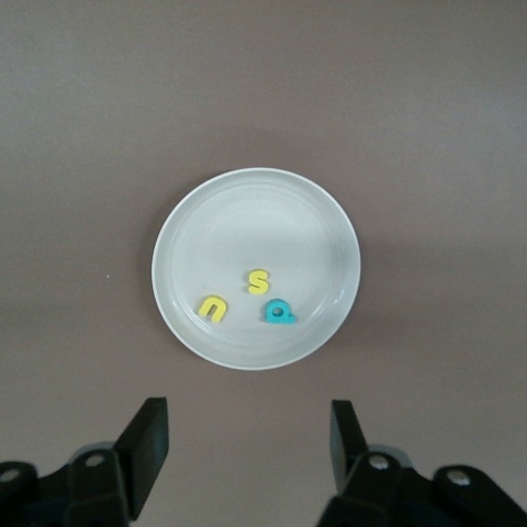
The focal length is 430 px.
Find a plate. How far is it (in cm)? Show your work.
Pixel: (256, 258)
Endpoints: (152, 268), (359, 268)
Apparent size = 359 − 152 = 207 px
Actual size ≈ 19.7 cm
Distance from the camera = focal length × actual size / apparent size = 430 × 19.7 / 207 = 40.9 cm
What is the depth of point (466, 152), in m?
0.43
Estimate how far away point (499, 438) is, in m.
0.53
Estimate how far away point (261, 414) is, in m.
0.47
